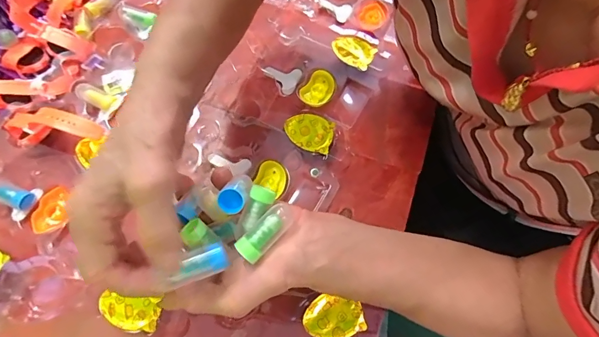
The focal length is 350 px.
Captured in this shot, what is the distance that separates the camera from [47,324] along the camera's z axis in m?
0.305

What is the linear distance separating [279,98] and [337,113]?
0.070 meters

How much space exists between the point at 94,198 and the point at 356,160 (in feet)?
0.854

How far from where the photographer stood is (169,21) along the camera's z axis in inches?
9.72

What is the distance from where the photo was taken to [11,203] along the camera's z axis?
1.132ft

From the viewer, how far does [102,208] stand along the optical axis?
19.7cm

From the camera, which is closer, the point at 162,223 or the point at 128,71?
the point at 162,223

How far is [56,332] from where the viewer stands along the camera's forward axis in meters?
0.301

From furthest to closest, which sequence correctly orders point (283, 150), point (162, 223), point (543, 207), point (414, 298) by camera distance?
1. point (283, 150)
2. point (414, 298)
3. point (543, 207)
4. point (162, 223)

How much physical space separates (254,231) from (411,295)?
0.126 metres

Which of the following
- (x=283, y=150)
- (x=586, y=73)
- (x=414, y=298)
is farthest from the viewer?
(x=283, y=150)

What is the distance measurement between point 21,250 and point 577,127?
1.432 ft

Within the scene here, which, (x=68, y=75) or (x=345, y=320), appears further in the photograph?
(x=68, y=75)

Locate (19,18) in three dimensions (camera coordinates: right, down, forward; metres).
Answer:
(-0.318, -0.170, 0.401)

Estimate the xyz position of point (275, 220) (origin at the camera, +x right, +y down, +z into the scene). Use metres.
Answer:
(-0.017, 0.036, 0.245)

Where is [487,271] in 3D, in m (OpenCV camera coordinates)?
(0.147, 0.080, 0.275)

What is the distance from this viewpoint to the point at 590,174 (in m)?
0.195

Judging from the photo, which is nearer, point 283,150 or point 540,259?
point 540,259

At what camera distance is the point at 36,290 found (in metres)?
0.314

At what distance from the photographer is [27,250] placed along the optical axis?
1.051ft

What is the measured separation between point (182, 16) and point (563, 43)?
24.0 centimetres

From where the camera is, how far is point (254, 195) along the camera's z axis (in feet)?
0.854

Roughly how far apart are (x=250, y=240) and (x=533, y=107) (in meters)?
0.201
